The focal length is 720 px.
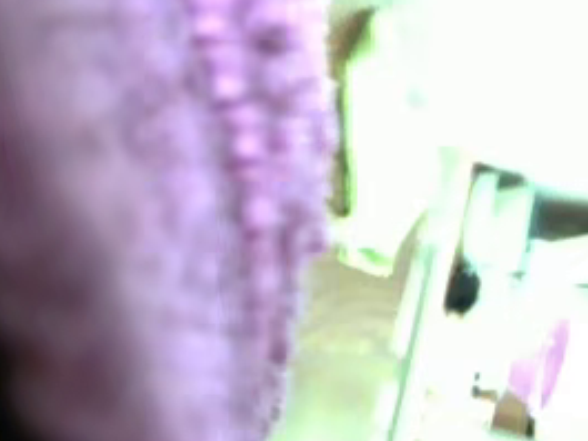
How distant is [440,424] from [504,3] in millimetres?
780

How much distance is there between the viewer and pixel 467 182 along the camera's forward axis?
4.463 ft

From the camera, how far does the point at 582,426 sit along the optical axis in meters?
2.722

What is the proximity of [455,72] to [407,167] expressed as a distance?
399mm

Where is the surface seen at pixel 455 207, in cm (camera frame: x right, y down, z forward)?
(26.7, -2.6, 131.0)

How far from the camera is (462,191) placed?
4.393ft

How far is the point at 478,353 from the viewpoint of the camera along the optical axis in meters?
1.356

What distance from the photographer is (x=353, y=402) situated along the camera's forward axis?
79.6 centimetres

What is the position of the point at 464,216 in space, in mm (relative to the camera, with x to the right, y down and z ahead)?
(294, -12, 1373)

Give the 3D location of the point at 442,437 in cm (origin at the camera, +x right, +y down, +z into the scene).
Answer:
(24.2, 36.7, 133.8)

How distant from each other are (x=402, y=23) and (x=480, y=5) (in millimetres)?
171

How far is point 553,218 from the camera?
154.5cm

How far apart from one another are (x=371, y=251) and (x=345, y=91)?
0.155 metres

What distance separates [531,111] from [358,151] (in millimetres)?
613

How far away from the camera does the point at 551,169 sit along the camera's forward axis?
1300 millimetres

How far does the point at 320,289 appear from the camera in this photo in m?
0.560

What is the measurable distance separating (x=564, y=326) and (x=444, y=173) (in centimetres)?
82.4

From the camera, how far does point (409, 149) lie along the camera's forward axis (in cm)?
61.4
